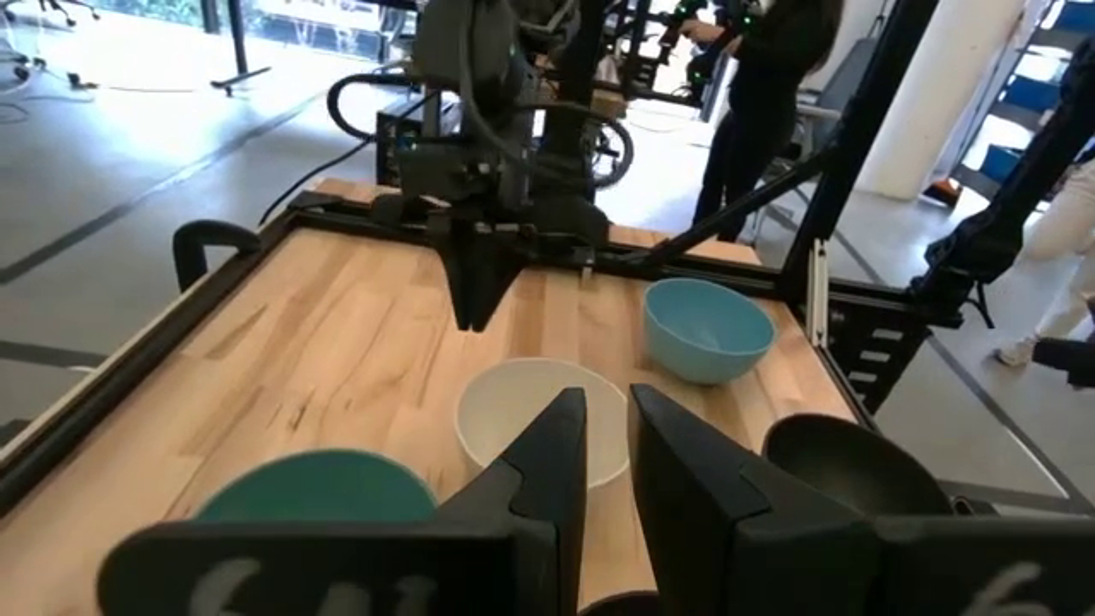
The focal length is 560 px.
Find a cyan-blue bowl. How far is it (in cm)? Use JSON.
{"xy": [709, 327], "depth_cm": 69.3}
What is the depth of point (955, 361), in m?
2.532
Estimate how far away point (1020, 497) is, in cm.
185.5
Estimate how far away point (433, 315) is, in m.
0.660
